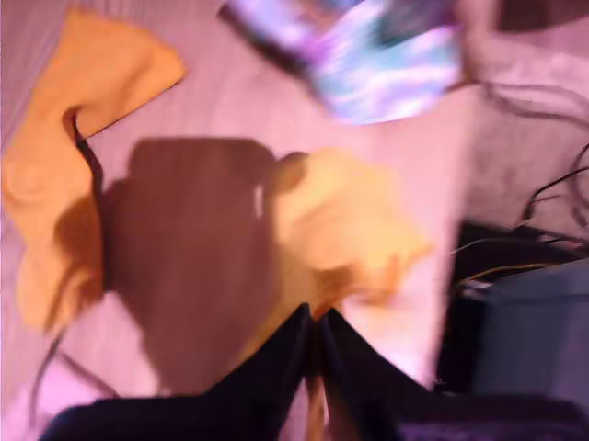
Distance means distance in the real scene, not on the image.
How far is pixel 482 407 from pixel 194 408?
0.126ft

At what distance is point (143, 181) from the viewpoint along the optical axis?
0.29 metres

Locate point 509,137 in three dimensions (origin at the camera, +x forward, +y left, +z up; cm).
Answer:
(113.6, -56.6, 24.0)

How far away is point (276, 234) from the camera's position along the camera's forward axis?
28.1 centimetres

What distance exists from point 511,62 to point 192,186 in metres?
1.18

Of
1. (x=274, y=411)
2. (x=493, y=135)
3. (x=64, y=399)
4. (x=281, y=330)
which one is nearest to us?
(x=274, y=411)

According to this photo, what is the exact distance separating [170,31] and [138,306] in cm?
19.7

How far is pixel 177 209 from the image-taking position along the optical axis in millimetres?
285

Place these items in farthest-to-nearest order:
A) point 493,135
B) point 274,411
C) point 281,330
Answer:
point 493,135 → point 281,330 → point 274,411

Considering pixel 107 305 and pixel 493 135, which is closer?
pixel 107 305

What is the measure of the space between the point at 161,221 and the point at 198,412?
0.24 metres

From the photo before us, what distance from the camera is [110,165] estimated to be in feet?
0.95

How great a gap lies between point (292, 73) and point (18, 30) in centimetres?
20.2

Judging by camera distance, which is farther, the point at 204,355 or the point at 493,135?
the point at 493,135

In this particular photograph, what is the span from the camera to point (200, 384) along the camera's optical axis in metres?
0.27

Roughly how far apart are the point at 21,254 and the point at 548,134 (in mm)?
1241

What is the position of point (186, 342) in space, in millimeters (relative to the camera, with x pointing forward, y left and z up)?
(272, 74, -76)

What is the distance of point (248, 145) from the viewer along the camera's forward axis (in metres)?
0.29

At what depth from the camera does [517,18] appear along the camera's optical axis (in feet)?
3.72

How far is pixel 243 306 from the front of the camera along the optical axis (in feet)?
0.90

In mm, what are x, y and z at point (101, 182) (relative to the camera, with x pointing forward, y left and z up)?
(287, 136, 30)

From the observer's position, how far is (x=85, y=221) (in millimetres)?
268
